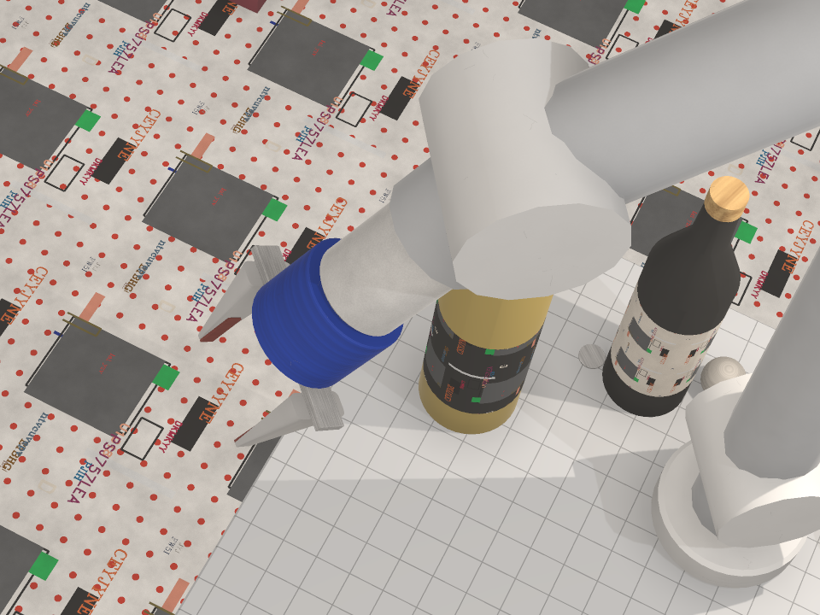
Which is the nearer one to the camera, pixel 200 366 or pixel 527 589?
pixel 527 589

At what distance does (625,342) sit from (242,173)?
1.270 metres

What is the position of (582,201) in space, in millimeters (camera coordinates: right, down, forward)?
(90, -55, 951)

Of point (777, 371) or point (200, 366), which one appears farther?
point (200, 366)

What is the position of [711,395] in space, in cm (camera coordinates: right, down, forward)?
(23.9, 7.0, 144.1)

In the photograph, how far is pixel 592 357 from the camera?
1.614 m

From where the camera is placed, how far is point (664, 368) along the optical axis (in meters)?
1.513

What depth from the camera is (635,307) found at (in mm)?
1487

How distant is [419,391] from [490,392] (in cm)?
9.7

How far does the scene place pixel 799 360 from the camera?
1.251m

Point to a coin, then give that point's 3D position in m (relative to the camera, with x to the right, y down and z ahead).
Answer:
[591,356], at (0.161, 0.043, 1.614)

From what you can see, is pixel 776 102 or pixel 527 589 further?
pixel 527 589

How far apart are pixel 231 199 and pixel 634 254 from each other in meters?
0.599

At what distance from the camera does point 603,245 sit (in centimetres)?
99.2

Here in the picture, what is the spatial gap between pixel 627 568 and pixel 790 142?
1.448 meters

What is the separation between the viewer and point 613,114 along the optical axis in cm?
95.6

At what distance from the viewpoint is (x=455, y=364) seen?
147.2 cm

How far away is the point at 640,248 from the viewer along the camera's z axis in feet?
8.869
